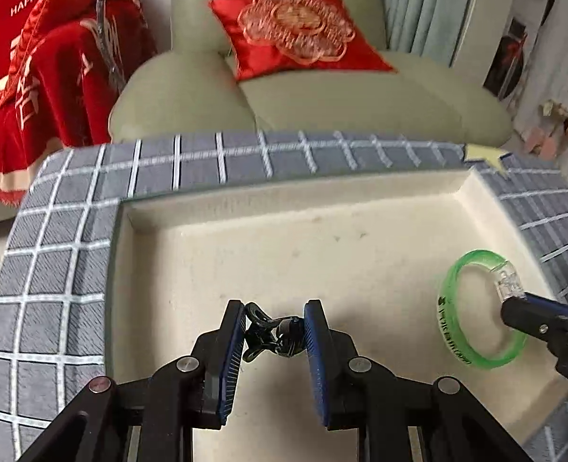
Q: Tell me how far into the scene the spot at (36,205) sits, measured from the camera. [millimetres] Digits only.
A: 190
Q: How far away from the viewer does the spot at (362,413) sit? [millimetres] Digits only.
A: 64
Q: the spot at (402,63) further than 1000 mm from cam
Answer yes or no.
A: No
